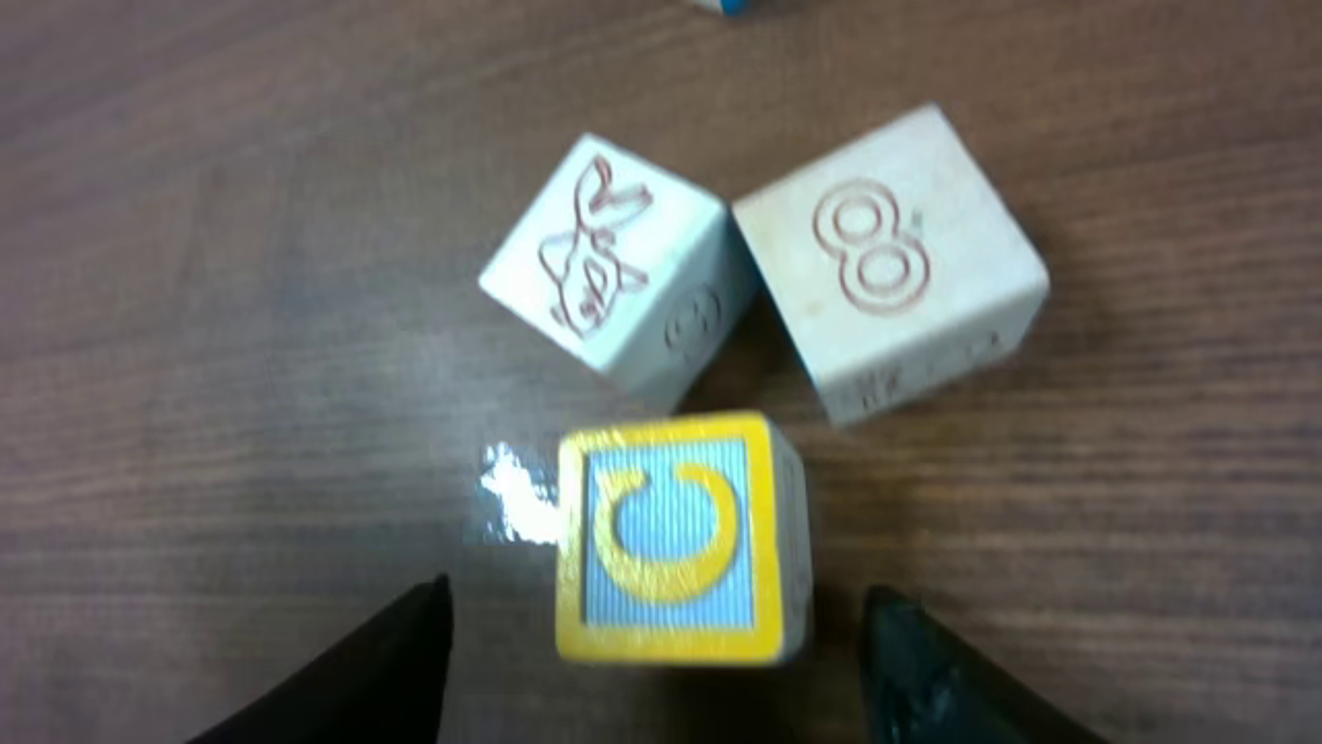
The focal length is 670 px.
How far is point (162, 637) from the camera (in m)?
0.147
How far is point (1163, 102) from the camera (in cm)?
10.7
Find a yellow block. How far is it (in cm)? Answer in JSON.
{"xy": [678, 538], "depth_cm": 8.3}
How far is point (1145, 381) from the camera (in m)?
0.097
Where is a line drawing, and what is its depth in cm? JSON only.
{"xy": [610, 280], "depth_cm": 9.8}
